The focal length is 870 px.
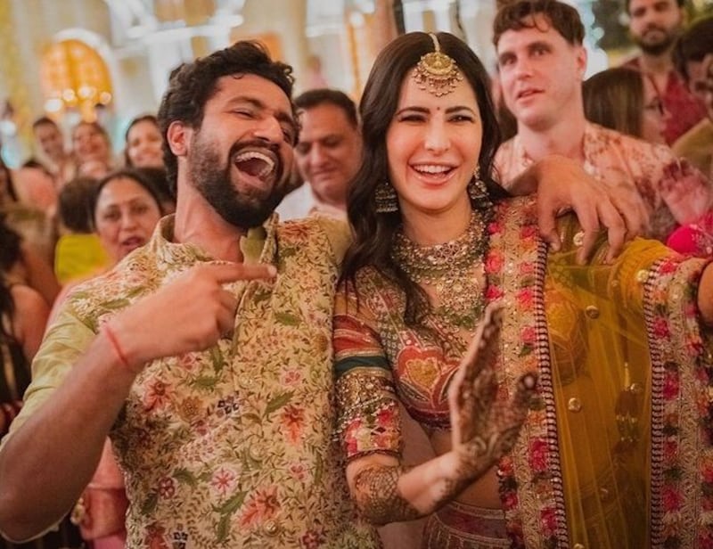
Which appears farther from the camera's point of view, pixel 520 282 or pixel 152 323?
pixel 520 282

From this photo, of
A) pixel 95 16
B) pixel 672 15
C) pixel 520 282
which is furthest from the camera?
pixel 95 16

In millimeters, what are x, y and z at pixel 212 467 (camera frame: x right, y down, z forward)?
(-244, 327, 1469)

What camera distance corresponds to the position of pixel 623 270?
1.45 meters

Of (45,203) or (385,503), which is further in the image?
(45,203)

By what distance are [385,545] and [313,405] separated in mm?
525

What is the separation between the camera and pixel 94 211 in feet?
8.26

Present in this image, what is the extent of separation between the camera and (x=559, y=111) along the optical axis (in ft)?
7.00

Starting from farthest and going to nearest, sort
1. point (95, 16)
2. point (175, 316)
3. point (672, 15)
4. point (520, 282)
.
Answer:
point (95, 16)
point (672, 15)
point (520, 282)
point (175, 316)

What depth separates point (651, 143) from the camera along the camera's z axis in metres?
2.12

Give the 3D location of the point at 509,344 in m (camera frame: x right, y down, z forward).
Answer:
(0.26, 0.12, 1.49)

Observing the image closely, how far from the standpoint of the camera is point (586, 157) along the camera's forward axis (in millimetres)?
2150

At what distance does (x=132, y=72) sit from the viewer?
2.56m

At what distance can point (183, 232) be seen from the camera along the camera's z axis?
1.67 meters

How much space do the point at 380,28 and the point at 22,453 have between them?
145 cm

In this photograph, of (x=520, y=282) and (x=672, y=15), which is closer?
(x=520, y=282)

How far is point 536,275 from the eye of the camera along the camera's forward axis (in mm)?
1512

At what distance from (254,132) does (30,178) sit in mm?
1269

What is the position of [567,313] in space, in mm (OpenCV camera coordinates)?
(363, 67, 1494)

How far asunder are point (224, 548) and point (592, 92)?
1.40 m

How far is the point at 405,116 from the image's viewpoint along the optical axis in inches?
60.6

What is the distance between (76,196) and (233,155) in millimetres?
1168

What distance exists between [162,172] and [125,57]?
0.38 metres
